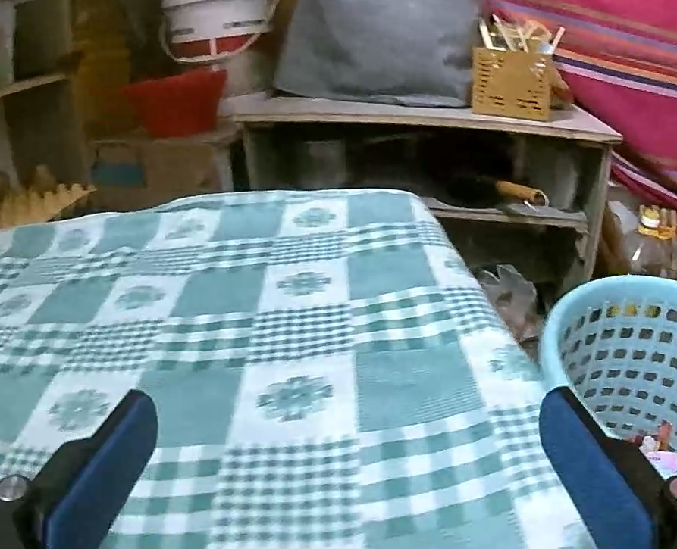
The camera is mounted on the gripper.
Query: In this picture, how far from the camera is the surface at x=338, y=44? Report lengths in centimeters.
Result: Depth: 91.0 centimetres.
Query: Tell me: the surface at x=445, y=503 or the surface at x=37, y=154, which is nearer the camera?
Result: The surface at x=445, y=503, I think.
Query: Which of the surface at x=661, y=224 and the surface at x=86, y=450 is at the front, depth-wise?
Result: The surface at x=86, y=450, I think.
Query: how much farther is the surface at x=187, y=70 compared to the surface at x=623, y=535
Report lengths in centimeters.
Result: 97.0 centimetres.
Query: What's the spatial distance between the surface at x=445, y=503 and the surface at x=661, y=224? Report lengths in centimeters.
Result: Just about 106.7 centimetres.
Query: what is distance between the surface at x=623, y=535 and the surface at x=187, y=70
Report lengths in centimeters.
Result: ~119.4 centimetres
